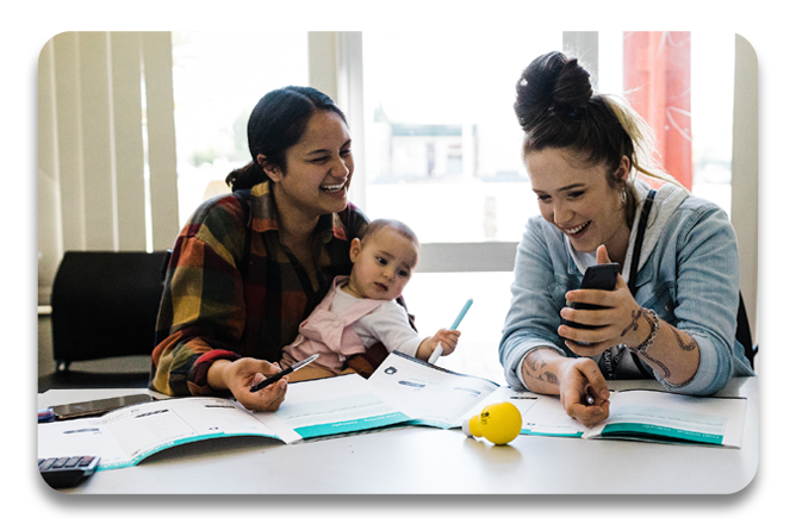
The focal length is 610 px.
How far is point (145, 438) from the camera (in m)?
0.78
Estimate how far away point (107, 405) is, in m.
0.92
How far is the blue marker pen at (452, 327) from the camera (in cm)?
119.8
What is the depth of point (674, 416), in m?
0.83
